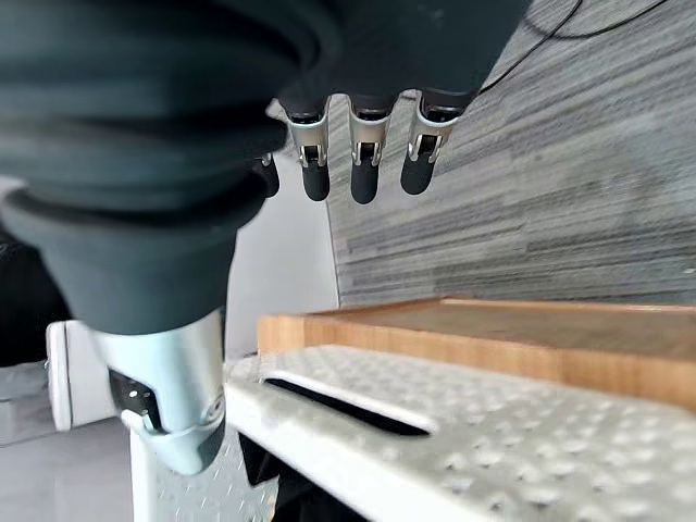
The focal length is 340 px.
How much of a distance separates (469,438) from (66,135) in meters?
0.116

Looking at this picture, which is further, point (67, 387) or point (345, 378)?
point (67, 387)

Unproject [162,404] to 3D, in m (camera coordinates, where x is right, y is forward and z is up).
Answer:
(-0.033, 0.067, -0.025)

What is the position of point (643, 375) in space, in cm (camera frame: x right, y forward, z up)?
(12.0, 13.1, -3.8)

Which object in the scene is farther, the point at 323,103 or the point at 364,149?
the point at 364,149

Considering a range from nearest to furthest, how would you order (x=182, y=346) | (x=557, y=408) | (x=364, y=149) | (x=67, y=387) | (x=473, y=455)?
(x=182, y=346) < (x=473, y=455) < (x=557, y=408) < (x=364, y=149) < (x=67, y=387)

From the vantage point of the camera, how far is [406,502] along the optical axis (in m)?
0.080

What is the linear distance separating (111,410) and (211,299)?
0.544 meters

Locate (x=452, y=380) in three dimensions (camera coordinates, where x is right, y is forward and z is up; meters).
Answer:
(0.057, 0.160, -0.048)

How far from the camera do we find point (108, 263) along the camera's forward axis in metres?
0.049

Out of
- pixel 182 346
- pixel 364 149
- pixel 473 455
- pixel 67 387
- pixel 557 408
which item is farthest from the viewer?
pixel 67 387

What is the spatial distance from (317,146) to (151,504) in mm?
226

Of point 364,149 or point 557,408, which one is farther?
point 364,149

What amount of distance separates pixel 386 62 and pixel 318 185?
0.353 ft

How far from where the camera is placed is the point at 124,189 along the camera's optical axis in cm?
4.5

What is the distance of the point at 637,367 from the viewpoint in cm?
13.2

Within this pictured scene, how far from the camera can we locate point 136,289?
0.052 metres

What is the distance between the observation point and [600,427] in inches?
4.29

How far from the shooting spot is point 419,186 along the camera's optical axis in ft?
0.636

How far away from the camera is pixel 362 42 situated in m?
0.071

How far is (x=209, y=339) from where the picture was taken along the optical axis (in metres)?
0.069

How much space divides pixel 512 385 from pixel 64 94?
0.556 feet

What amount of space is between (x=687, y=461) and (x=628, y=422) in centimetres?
2.3
